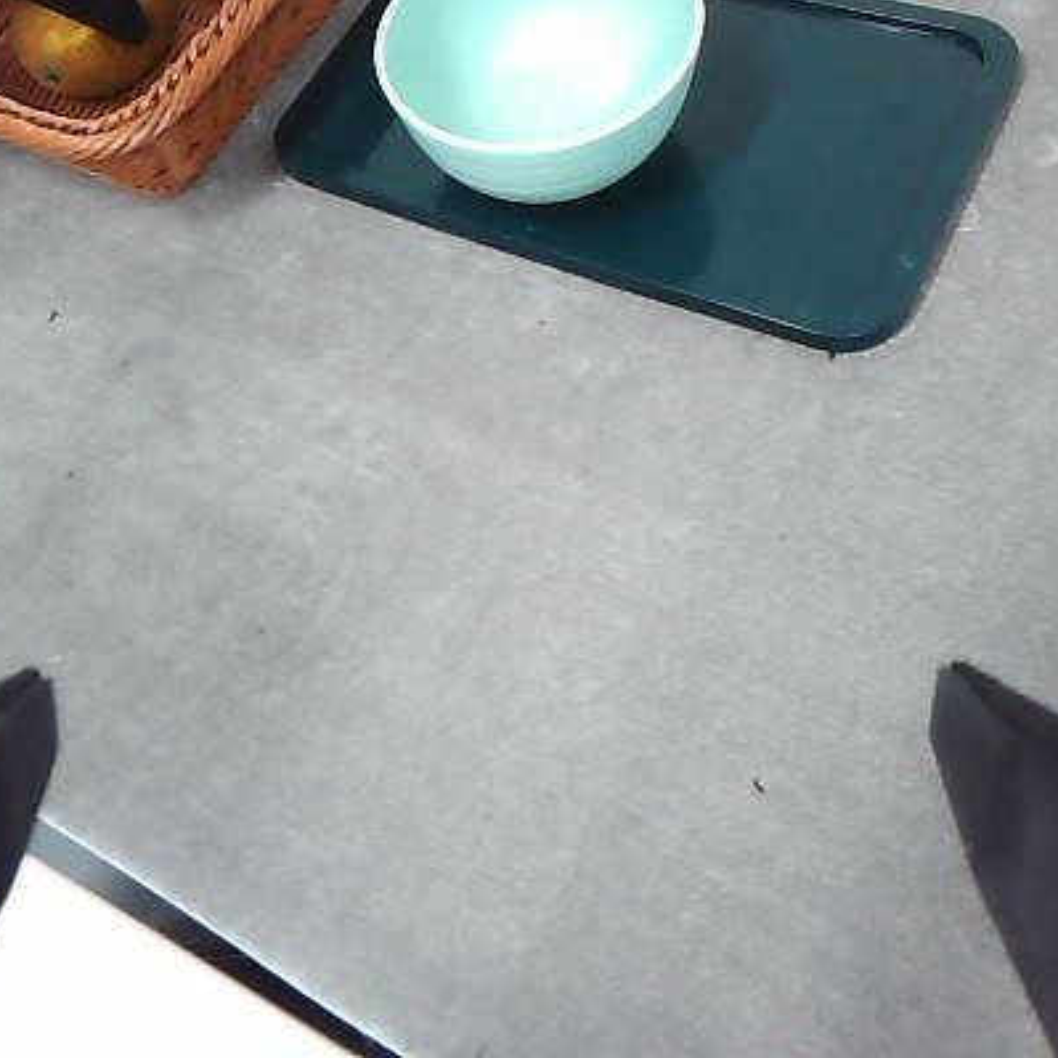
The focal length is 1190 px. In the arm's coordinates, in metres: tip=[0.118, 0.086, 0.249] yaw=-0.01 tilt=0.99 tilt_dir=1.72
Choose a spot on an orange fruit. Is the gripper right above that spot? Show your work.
Orange fruit: pixel (78, 46)
Going straight down, the gripper lands at: (687, 1035)
Offset right in the image ≈ -0.213 m
Offset up in the image ≈ 0.356 m
Image right, in the arm's axes = (cos(yaw), sin(yaw)) = (cos(-0.01), sin(-0.01)) = (1.000, -0.010)
Image up, in the arm's axes = (-sin(yaw), cos(yaw)) = (0.010, 1.000)
Move = offset right × image right + offset up × image up = -0.213 × (1.000, -0.010) + 0.356 × (0.010, 1.000) = (-0.209, 0.358) m
Target = tip + move = (0.118, 0.086) + (-0.209, 0.358) = (-0.091, 0.444) m
Distance to move = √((-0.209)² + 0.358²) = 0.415 m
Lined up (within 0.02 m)? 0.415 ≥ 0.02, so no
